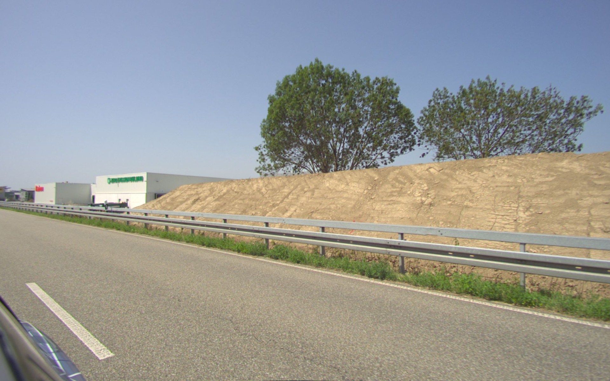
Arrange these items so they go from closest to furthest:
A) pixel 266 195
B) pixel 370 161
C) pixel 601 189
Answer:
1. pixel 601 189
2. pixel 266 195
3. pixel 370 161

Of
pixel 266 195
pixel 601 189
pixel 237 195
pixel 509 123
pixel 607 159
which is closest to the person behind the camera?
pixel 601 189

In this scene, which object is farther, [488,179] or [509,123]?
[509,123]

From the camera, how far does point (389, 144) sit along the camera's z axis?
22146 millimetres

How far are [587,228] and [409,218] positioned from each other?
144 inches

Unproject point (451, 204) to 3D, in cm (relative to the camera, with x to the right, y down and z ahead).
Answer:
(410, 41, 861)

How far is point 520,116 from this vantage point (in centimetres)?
1847

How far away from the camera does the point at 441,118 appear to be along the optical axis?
21.7m

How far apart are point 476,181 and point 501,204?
1307 millimetres

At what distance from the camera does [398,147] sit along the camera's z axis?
73.3 ft

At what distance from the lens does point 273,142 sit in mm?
22824

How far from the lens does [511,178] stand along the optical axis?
861cm

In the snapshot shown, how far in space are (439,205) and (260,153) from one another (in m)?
16.4

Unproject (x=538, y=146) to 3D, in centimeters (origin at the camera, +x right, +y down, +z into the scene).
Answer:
(1354, -239, 1800)

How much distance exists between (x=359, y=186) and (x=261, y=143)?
1291cm

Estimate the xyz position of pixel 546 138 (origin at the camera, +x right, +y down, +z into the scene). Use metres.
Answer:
(14.83, -3.00, 19.09)

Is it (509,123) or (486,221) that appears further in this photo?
(509,123)

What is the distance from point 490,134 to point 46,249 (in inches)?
830

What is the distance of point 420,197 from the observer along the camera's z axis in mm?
9420

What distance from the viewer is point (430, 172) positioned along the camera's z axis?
10526 mm

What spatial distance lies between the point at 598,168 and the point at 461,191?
9.77 ft

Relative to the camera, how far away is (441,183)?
976cm

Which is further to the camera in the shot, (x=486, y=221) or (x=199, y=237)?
(x=199, y=237)
